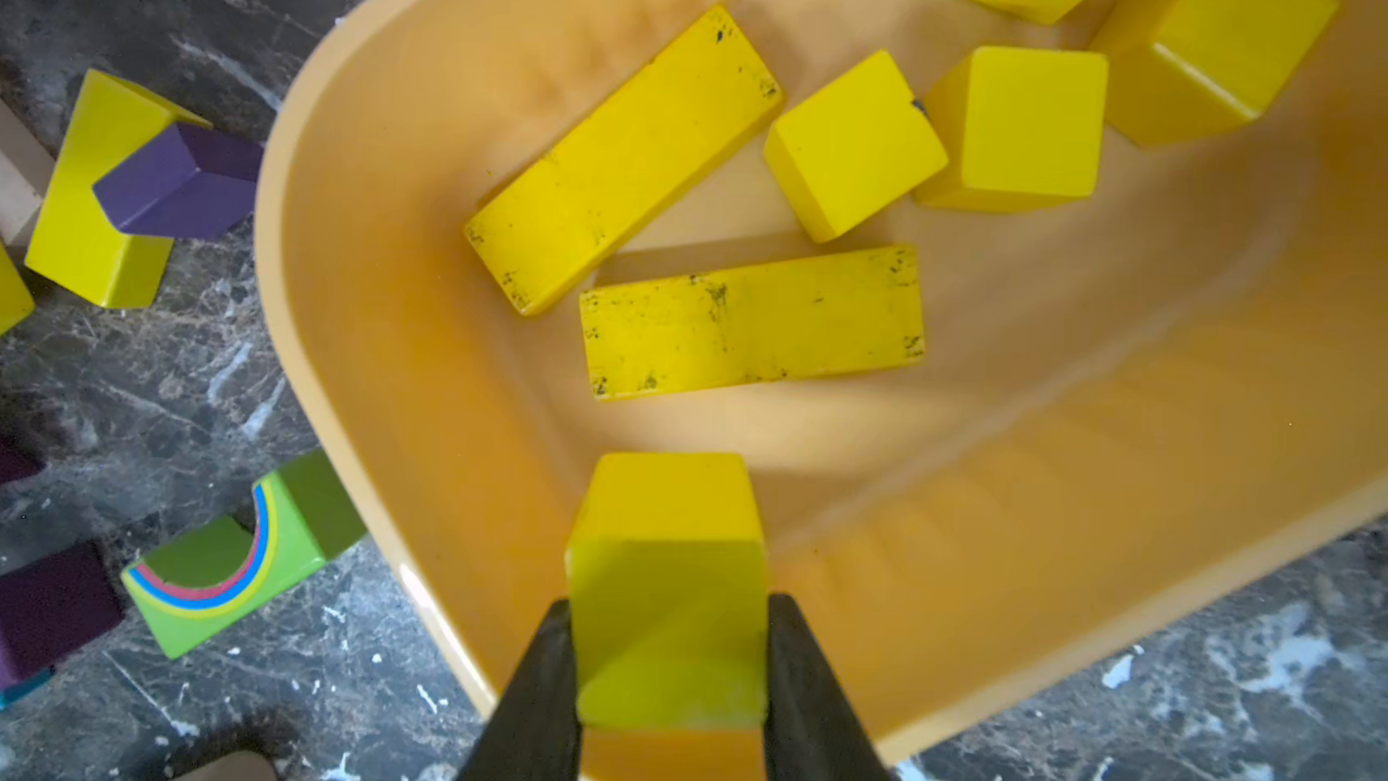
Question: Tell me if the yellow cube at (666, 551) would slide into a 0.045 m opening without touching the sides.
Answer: Yes

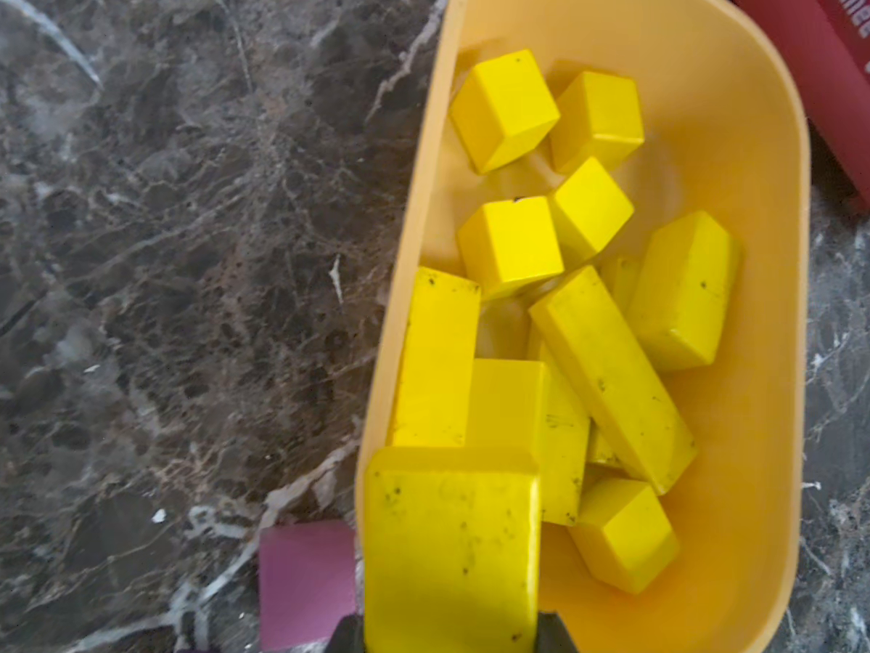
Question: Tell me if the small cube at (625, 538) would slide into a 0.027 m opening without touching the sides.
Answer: No

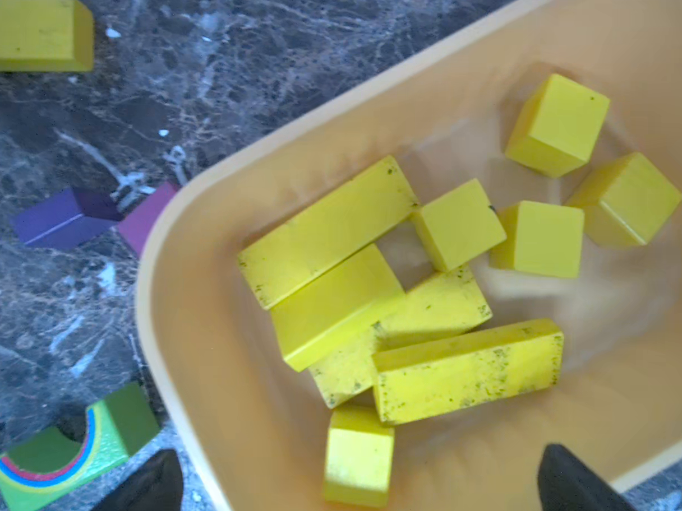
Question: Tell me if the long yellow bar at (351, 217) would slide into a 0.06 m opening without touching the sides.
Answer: Yes

